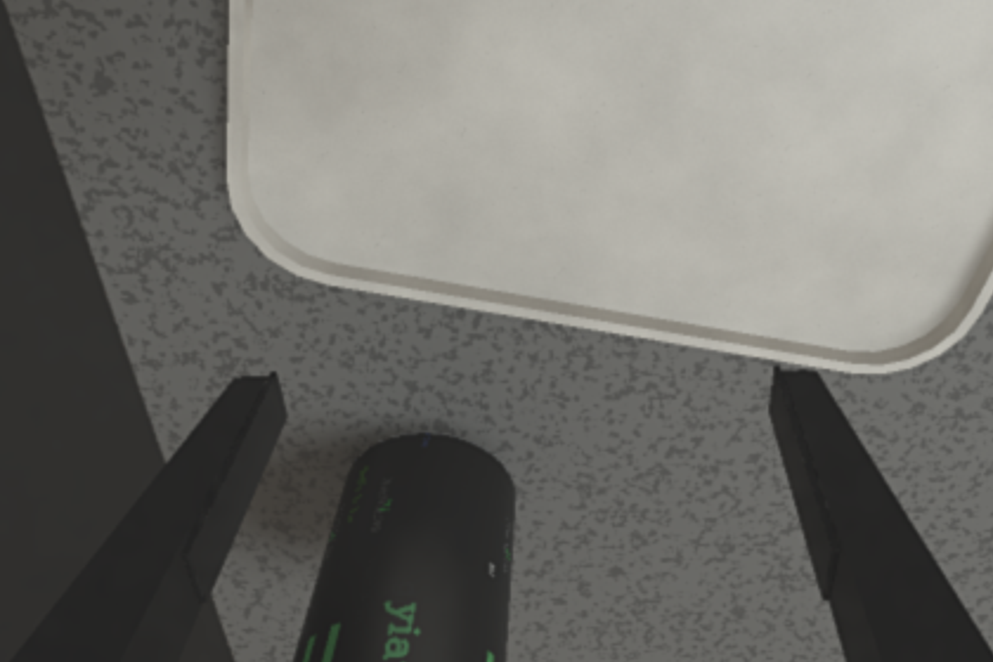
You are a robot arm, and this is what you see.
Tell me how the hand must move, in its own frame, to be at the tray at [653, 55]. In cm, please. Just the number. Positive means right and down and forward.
[3.3, -0.2, 15.7]

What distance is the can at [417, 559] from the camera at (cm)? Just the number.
28.9

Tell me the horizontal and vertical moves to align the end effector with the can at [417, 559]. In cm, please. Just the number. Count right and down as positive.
[-4.7, 15.9]

